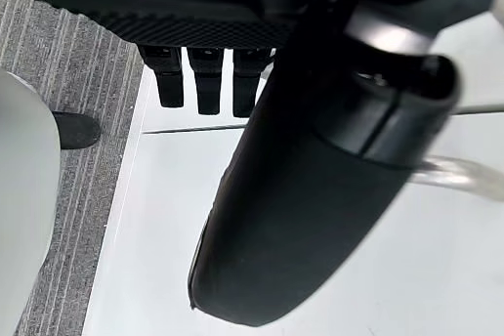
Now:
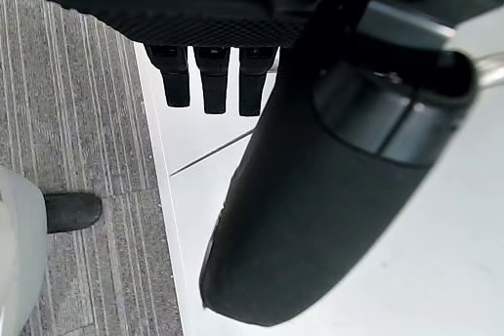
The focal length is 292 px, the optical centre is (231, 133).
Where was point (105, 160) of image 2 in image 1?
[86, 92]
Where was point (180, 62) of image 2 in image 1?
moved
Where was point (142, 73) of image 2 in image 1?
hidden
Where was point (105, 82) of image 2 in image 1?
hidden
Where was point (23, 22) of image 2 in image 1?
out of view
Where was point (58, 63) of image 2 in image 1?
out of view
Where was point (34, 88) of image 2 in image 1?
out of view
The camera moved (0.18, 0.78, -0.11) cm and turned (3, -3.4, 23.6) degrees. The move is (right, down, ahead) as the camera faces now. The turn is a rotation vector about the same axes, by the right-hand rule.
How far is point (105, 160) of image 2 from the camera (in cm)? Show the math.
Match in image 1: (86, 92)
Lens distortion: small
With the camera's turn undone = (86, 92) rotated by (-3, 3.4, -23.6) degrees = (106, 164)
Parallax in y = 164 − 160 = 4 px, too small to triangulate
Estimated depth ≈ 60.1 cm
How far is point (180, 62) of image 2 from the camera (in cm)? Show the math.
Match in image 1: it moved, so can't triangulate
Estimated depth ≈ 12.1 cm
